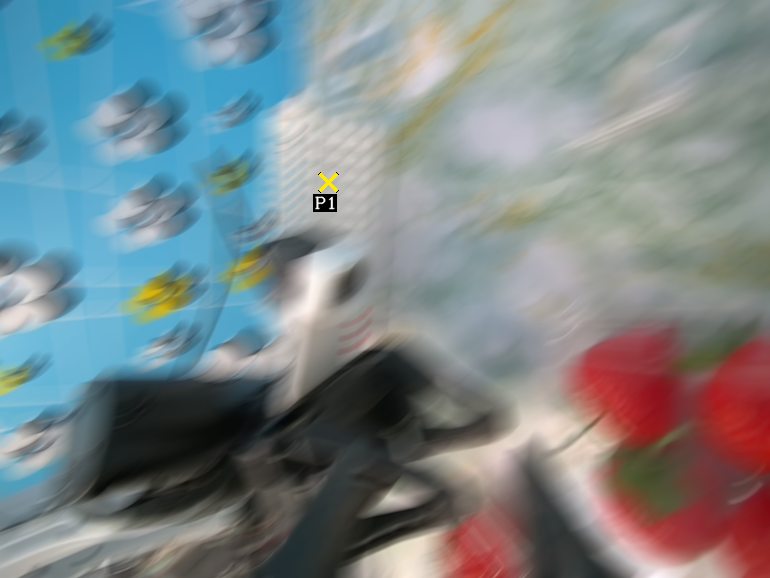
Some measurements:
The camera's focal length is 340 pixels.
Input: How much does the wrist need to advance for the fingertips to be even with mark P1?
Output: About 25.4 cm, forward only.
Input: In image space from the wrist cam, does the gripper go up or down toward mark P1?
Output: Up in the wrist-cam view.
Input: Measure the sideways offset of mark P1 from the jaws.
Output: Close to 9.6 cm left.
